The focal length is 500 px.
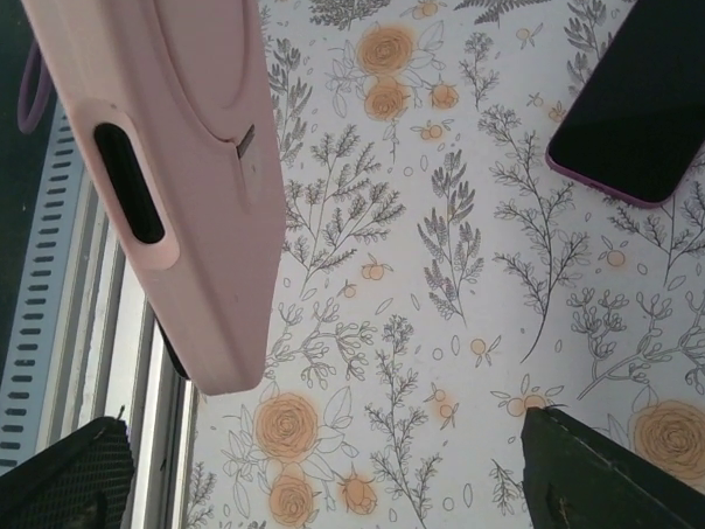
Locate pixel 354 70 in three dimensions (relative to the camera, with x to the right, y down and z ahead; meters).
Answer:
(0.001, -0.137, 0.354)

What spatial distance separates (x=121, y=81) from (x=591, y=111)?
0.992ft

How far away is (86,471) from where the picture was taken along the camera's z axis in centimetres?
7.9

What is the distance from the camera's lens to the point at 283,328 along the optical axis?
0.313 metres

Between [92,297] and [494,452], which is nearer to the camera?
[494,452]

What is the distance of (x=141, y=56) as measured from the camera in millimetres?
63

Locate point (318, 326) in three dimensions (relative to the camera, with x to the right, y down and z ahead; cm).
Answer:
(-2.2, 3.8, 30.8)

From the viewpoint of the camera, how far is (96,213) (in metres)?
0.362

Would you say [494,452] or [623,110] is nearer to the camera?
[494,452]

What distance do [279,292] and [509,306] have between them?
5.47 inches

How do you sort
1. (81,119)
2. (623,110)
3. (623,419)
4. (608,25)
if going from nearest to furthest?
(81,119) → (623,419) → (623,110) → (608,25)

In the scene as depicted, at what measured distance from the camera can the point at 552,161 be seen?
0.302 meters

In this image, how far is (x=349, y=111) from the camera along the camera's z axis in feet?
1.133

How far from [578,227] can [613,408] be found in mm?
99

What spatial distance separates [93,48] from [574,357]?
0.274 metres

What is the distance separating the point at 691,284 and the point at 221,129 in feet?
0.905

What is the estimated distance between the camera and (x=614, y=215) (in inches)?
11.48

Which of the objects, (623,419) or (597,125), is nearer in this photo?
(623,419)

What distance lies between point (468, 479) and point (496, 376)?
2.22 inches

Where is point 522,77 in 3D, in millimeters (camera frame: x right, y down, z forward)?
(108, -119, 327)

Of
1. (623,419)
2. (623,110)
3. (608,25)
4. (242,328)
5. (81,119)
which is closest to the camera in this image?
(81,119)

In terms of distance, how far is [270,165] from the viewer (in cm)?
12.8

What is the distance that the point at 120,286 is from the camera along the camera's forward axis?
1.140ft
